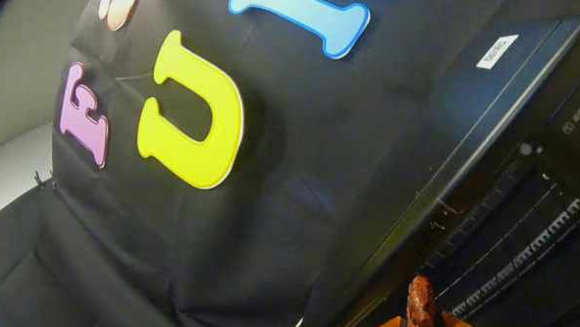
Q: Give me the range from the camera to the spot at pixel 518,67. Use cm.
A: 10.4 centimetres.
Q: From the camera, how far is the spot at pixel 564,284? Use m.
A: 0.167 metres.
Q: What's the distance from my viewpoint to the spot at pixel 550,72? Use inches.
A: 3.1 inches.
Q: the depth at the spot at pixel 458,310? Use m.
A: 0.275 metres.
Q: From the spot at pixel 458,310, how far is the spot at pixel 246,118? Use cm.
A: 51.9 centimetres.
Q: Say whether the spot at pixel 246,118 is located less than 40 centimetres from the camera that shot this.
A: No.
